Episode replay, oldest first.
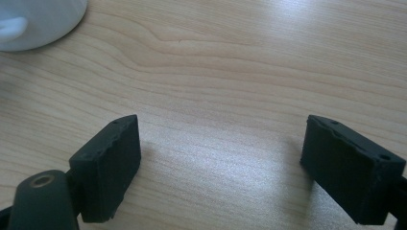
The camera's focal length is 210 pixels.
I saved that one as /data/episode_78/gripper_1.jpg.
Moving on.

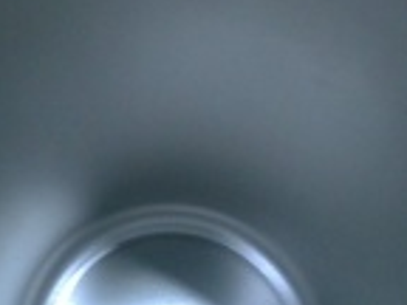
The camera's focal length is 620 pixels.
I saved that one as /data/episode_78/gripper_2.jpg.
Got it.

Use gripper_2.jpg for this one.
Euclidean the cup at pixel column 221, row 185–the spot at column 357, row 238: 2.4 cm
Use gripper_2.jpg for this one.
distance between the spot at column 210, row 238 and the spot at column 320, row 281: 2.2 cm
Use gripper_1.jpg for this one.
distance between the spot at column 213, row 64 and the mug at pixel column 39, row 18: 10.8 cm
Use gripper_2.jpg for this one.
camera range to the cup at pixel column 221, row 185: 11.1 cm
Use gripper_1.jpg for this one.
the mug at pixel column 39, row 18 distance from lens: 12.4 cm
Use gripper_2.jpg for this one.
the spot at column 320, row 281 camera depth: 10.7 cm
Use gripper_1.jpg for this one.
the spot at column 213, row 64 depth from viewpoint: 13.3 cm
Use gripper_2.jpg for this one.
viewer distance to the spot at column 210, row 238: 11.9 cm
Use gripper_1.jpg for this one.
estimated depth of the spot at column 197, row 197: 9.7 cm
